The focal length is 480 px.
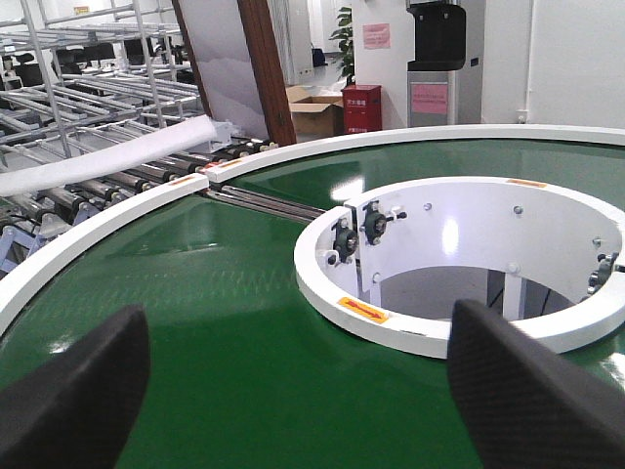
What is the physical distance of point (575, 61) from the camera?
11.239 feet

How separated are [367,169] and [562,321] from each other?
863 millimetres

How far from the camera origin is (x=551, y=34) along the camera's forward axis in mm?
3443

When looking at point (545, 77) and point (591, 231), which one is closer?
point (591, 231)

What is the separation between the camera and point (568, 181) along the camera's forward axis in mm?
1197

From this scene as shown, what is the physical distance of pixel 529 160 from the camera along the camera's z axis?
1.365 metres

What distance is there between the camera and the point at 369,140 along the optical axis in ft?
5.424

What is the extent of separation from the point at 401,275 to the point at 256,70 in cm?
110.2

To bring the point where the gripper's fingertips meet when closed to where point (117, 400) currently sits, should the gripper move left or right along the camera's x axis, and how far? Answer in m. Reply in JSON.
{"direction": "left", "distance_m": 0.037}

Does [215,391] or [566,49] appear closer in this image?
[215,391]

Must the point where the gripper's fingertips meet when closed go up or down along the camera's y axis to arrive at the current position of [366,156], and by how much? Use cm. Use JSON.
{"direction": "up", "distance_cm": 22.1}

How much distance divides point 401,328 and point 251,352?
8.49 inches

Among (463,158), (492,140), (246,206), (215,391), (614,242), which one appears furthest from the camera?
(492,140)

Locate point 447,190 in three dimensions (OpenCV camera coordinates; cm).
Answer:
(35.0, -6.2, 114.9)

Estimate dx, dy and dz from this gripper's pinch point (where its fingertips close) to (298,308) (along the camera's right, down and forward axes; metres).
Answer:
(-0.003, 0.119, 0.661)

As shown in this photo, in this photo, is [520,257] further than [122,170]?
No

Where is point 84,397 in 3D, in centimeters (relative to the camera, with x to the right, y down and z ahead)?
(-3.7, 3.1, 8.4)

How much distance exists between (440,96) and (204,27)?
6.818 feet

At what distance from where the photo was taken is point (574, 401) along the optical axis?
7.6cm

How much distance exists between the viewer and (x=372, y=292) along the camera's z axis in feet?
3.852

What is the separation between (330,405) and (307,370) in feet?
0.229

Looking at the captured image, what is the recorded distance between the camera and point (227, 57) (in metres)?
2.017

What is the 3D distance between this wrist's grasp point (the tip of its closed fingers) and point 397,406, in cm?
50.9

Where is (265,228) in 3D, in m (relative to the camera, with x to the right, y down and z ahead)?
(-0.080, 0.027, 1.098)

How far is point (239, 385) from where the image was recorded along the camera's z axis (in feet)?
2.091

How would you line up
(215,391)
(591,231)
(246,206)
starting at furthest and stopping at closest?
1. (246,206)
2. (591,231)
3. (215,391)

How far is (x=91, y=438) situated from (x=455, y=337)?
88 millimetres
